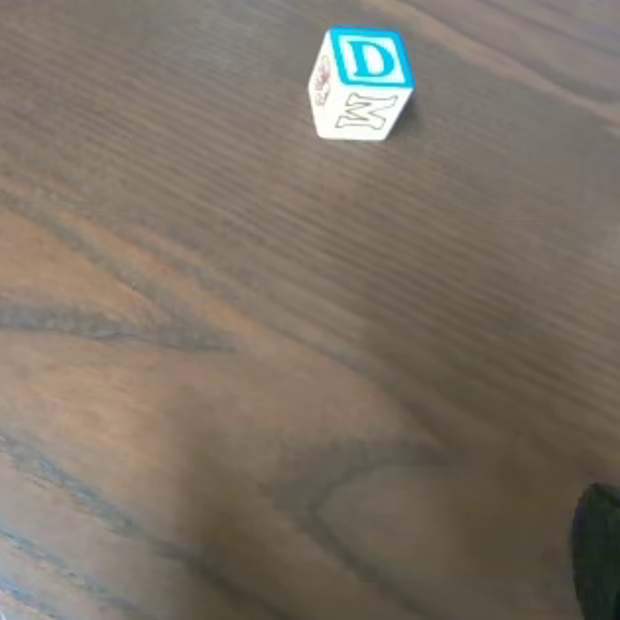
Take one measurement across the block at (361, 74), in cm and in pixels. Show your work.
True size ≈ 4.0 cm
Endpoints: (361, 30), (361, 138)
Apparent size = 138 − 30 = 108 px
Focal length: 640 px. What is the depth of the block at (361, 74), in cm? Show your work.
Depth = focal length × true size / apparent size = 640 × 4.0 / 108 = 23.7 cm
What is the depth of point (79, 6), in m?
0.265
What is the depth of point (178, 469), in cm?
19.2
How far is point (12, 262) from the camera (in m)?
0.211
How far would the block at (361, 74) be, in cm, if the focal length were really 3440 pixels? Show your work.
Depth = focal length × true size / apparent size = 3440 × 4.0 / 108 = 127.4 cm
